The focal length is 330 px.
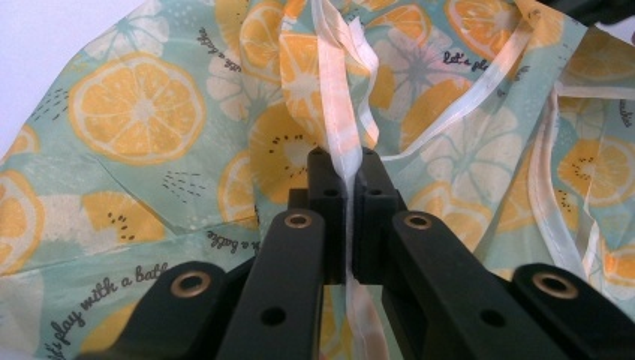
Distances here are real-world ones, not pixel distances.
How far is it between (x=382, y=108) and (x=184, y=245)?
11.1cm

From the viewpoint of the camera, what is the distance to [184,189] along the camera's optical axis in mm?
134

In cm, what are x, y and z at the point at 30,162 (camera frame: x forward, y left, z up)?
(11.6, 10.3, 0.6)

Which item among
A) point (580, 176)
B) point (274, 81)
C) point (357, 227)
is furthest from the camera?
point (580, 176)

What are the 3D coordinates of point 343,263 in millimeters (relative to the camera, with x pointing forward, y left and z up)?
(88, -7, -22)

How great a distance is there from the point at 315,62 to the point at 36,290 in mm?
112

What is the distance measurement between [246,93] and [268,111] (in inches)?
0.78

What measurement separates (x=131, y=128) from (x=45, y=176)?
0.117ft

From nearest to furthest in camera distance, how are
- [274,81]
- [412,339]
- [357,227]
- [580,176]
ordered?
[412,339] → [357,227] → [274,81] → [580,176]

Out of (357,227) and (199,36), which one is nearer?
(357,227)

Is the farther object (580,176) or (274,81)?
(580,176)

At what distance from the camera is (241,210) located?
0.454 ft

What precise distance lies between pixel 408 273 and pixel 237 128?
0.11m

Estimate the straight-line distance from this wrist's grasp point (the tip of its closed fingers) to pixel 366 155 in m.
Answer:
0.01

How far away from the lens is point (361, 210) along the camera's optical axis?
0.276ft

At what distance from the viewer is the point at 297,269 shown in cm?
6.1

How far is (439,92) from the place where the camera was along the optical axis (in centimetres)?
16.3

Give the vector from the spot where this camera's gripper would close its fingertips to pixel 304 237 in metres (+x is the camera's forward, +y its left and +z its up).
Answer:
(-0.037, 0.007, -0.017)

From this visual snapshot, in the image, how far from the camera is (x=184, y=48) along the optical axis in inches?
6.22

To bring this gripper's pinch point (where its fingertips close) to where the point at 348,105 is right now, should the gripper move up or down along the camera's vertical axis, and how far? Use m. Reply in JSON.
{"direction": "up", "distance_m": 0.018}

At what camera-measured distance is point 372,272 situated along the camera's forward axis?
0.283 ft

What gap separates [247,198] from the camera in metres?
0.14

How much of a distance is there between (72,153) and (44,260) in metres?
0.04

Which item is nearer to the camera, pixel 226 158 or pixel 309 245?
pixel 309 245

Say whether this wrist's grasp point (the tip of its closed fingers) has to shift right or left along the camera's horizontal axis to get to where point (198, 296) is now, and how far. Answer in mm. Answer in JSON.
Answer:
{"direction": "left", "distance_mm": 26}

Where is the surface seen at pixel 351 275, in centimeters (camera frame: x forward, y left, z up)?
(9.3, -1.0, -2.7)

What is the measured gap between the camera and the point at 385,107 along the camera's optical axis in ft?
0.54
